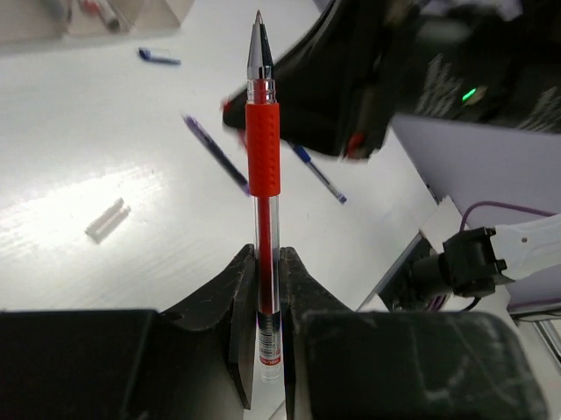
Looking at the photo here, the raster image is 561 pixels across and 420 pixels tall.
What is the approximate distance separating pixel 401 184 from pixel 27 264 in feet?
1.937

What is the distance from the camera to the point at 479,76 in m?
0.165

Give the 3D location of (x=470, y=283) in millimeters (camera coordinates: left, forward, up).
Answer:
(-250, 453, -92)

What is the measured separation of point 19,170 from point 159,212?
4.58 inches

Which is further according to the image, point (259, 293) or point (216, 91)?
point (216, 91)

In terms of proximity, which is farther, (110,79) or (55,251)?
(110,79)

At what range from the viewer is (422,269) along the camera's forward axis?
52.9 centimetres

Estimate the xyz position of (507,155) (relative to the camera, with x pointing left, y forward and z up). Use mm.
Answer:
(-441, 668, 117)

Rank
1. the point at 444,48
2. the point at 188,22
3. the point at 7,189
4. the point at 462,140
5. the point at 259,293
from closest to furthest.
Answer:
the point at 259,293
the point at 444,48
the point at 7,189
the point at 188,22
the point at 462,140

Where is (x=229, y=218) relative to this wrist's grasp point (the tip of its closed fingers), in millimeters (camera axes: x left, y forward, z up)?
(54, 235, 12)

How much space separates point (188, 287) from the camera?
32.6 cm

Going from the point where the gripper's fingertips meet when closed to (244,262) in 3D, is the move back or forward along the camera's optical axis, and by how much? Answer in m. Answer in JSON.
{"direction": "back", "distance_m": 0.030}

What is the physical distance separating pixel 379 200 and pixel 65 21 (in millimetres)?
485

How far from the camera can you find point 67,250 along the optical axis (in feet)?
0.904

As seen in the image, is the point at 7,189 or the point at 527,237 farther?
the point at 527,237

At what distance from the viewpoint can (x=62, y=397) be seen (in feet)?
0.097

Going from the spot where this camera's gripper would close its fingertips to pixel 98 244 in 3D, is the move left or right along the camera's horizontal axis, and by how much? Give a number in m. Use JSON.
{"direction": "left", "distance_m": 0.152}

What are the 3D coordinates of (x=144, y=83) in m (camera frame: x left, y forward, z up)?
(0.155, 0.381, 0.147)

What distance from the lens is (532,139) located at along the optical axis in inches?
24.99

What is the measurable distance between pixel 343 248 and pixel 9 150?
386 millimetres

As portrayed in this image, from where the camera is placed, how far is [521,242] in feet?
1.364

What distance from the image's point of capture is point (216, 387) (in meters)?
0.065

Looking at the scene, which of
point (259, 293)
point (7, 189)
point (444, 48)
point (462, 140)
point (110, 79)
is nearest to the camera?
point (259, 293)

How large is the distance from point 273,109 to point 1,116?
29.8 cm

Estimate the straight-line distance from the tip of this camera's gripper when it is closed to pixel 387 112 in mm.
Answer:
96

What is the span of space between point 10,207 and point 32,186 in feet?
0.077

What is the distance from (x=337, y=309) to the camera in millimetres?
80
